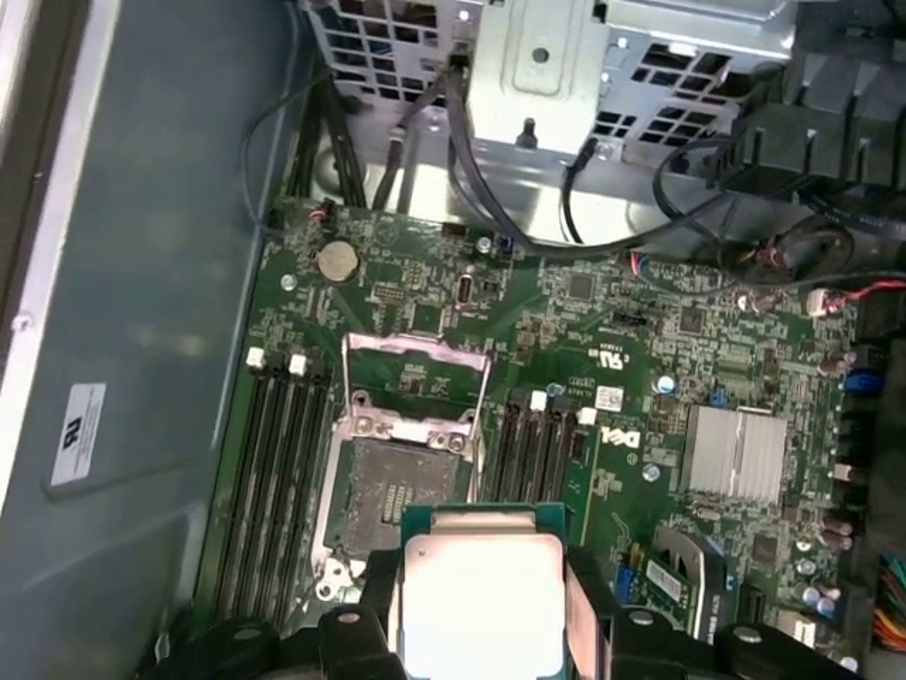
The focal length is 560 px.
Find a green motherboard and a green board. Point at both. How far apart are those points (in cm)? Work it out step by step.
Green motherboard: at (668, 414), depth ~ 27.9 cm
Green board: at (581, 332), depth ~ 28.3 cm
Offset in the image plane ~ 5.9 cm
Depth offset = 28.3 - 27.9 = 0.4 cm
Straight-line distance = sqrt(offset in the image plane**2 + depth offset**2) = sqrt(5.9**2 + 0.4**2) = 5.9 cm
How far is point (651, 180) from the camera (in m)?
0.303
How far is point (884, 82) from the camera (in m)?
0.215
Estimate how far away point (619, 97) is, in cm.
25.8
